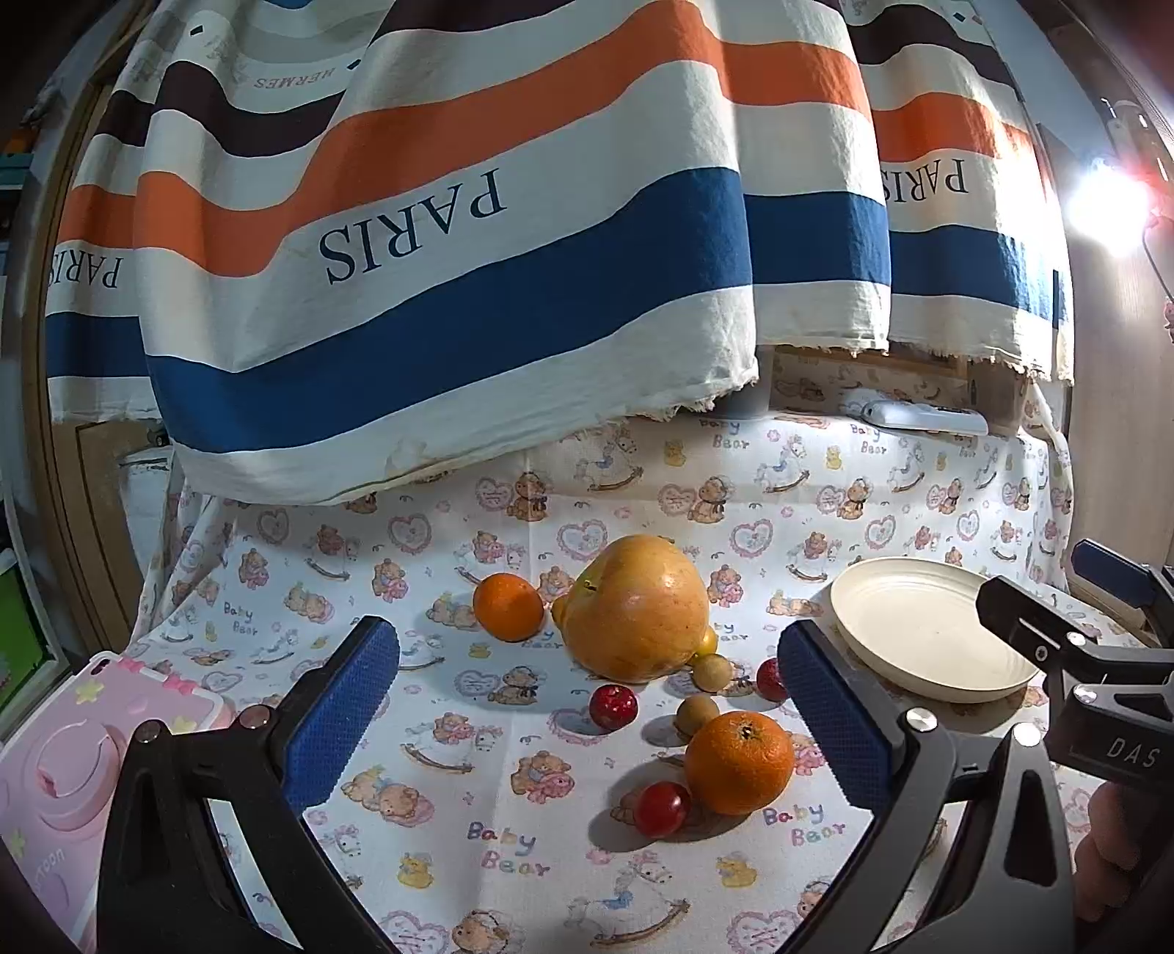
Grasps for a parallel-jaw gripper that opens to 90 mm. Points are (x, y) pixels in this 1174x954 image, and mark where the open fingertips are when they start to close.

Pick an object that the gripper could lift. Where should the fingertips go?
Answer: [[605, 757], [614, 678]]

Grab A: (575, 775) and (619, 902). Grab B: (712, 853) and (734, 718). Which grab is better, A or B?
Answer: B

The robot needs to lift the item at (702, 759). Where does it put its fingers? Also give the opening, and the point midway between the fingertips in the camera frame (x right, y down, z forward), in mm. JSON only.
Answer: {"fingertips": [[689, 738], [726, 840]], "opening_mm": 65, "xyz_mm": [56, 136, 170]}

